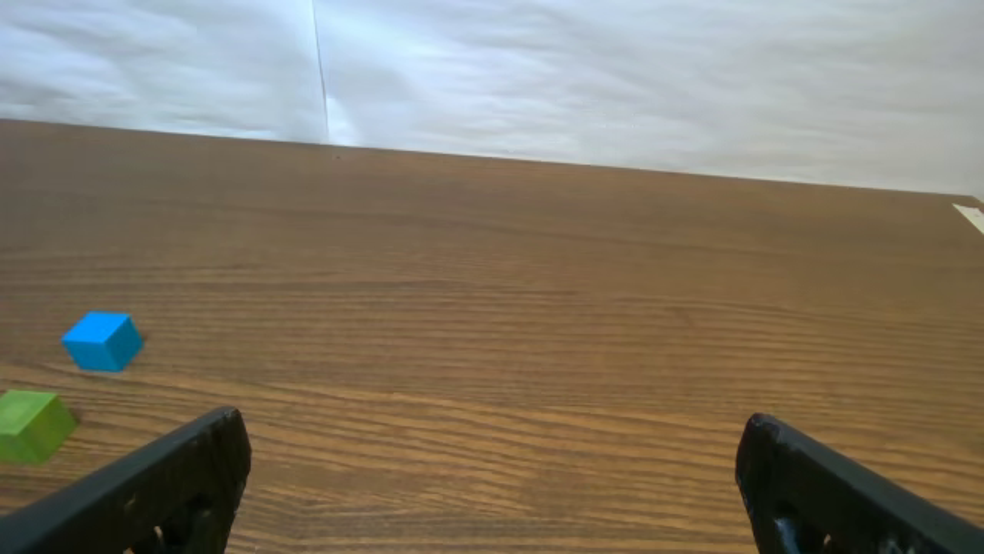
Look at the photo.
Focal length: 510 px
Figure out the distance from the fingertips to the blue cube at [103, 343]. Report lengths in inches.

Around 12.3 inches.

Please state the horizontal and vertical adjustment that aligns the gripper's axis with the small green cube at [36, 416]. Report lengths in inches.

Left: 9.4 inches, down: 4.4 inches.

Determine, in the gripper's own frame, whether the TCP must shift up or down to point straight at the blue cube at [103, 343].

Down.

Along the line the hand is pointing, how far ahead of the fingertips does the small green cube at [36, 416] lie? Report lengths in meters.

Around 0.119 meters.

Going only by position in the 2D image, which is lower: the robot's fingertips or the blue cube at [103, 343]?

The robot's fingertips.

